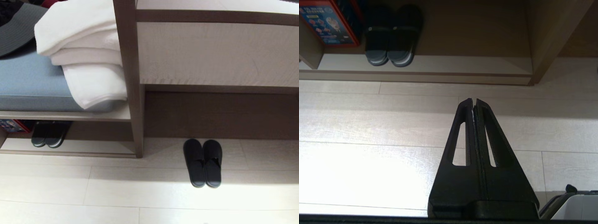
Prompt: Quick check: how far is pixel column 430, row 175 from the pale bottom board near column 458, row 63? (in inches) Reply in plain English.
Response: Roughly 15.6 in in a straight line.

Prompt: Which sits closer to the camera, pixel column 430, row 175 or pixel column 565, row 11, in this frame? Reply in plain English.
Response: Closer: pixel column 565, row 11

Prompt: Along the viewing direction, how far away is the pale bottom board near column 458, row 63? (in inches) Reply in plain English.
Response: Somewhere near 28.7 in.

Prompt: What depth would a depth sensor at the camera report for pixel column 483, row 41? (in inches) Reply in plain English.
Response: Estimated at 29.8 in.

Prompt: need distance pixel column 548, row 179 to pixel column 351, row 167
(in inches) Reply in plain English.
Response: 25.4 in or so.

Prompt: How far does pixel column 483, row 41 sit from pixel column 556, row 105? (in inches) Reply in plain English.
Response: Roughly 14.1 in.

